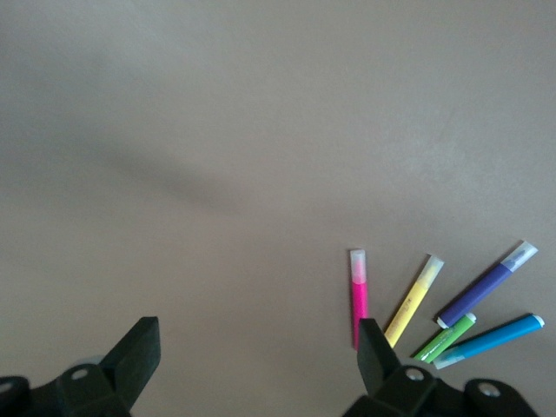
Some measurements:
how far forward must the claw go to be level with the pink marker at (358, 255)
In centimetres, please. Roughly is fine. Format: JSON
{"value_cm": 20}

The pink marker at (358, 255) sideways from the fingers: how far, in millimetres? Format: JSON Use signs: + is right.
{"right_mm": 93}

